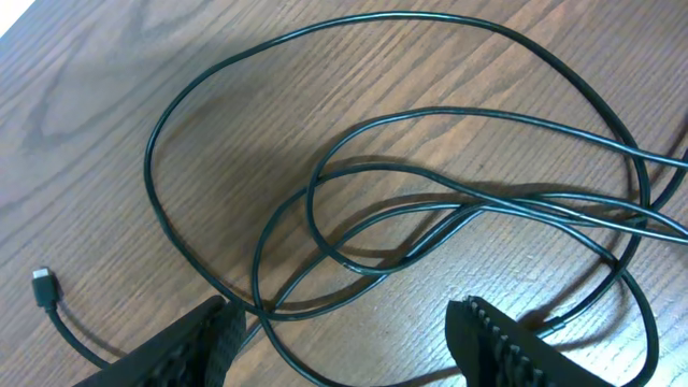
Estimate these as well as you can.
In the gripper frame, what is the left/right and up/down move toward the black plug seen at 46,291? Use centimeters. 20.8 cm to the left, 9.5 cm down.
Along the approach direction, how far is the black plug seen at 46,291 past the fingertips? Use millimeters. 115 mm.
